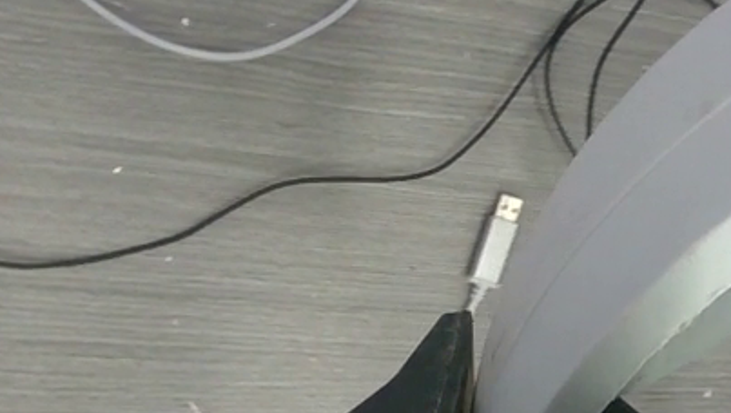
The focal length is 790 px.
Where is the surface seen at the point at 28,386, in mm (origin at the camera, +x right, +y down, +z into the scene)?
(-150, 82, 384)

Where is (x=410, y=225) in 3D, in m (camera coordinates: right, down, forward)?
(0.024, 0.010, 0.392)

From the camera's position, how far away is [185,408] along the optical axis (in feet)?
1.28

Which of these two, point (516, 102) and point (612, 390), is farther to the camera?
point (516, 102)

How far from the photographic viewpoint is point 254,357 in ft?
1.29

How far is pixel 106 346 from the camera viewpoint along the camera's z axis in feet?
1.26

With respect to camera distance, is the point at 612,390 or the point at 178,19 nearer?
the point at 612,390

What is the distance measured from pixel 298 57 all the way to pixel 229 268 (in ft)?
0.34

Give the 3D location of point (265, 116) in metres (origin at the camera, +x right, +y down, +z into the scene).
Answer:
(-0.044, -0.041, 0.380)

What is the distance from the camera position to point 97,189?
0.38 m

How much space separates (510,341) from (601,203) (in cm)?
1.9

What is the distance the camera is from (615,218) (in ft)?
0.25

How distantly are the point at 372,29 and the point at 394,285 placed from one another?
12.4 cm

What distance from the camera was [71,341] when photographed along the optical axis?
0.38 m

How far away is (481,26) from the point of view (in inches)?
15.17

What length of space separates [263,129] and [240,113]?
1.3 centimetres

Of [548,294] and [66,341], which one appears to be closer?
[548,294]

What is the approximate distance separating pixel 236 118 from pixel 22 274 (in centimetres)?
11.6

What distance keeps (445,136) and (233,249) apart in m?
0.12

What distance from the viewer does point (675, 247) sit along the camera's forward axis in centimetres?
6.7

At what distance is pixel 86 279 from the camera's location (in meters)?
0.38
